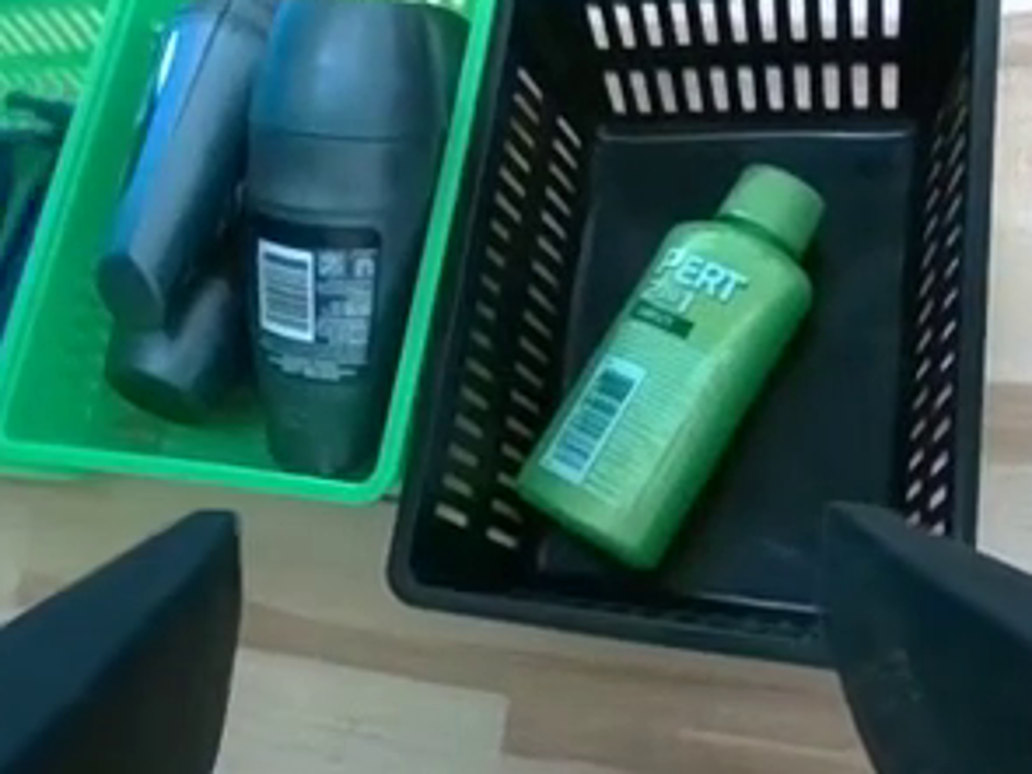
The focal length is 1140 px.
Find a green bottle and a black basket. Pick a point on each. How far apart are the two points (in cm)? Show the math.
Green bottle: pixel (652, 411), depth ≈ 25.7 cm
Black basket: pixel (690, 68), depth ≈ 28.8 cm
Gap across the image ≈ 8.7 cm
Depth gap = 28.8 − 25.7 = 3.1 cm
Total distance = √(gap across the image² + depth gap²) = √(8.7² + 3.1²) = 9.2 cm
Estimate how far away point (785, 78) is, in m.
0.283
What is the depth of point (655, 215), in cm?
30.1
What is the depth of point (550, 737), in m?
0.268
